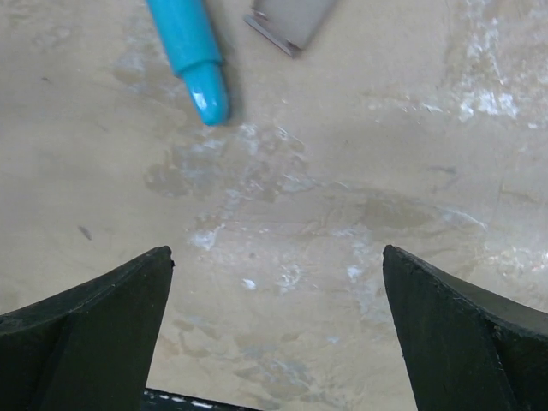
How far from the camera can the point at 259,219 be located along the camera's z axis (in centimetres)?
26.0

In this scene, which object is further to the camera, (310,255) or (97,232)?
(97,232)

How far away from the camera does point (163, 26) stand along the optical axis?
223 millimetres

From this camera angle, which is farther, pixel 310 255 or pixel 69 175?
pixel 69 175

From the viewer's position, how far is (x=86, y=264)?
0.319m

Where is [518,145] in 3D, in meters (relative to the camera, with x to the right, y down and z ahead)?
(0.135, -0.033, 0.203)

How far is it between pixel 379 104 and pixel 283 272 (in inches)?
5.04

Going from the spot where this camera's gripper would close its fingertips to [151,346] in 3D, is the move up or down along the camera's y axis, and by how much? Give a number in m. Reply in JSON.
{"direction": "down", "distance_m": 0.019}

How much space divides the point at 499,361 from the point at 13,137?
1.224 feet

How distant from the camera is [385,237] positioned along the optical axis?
0.236 meters

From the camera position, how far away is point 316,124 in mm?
235

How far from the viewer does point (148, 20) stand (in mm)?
257

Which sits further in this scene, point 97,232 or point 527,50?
point 97,232

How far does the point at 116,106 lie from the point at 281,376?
23.8cm

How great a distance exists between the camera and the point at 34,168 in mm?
316

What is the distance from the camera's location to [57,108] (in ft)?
0.970

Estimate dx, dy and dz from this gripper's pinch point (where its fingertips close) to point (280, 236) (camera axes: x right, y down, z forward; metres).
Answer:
(0.005, -0.007, 0.110)

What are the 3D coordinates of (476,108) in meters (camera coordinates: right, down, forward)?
(0.113, -0.054, 0.206)

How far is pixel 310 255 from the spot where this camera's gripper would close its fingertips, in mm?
109

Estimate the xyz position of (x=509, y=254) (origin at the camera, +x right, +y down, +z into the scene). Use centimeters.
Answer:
(13.9, 2.9, 21.5)

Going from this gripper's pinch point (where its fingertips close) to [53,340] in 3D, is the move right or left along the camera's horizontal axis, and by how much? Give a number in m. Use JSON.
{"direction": "left", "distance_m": 0.043}

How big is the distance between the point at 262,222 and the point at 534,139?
0.169 m

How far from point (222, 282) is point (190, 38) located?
0.553 feet

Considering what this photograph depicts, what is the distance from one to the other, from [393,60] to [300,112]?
0.203 feet

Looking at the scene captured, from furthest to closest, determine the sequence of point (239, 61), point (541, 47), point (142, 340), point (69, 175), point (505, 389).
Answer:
point (69, 175), point (239, 61), point (541, 47), point (142, 340), point (505, 389)

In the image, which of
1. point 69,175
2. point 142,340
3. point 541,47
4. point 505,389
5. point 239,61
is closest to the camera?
point 505,389

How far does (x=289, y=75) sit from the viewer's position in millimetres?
234
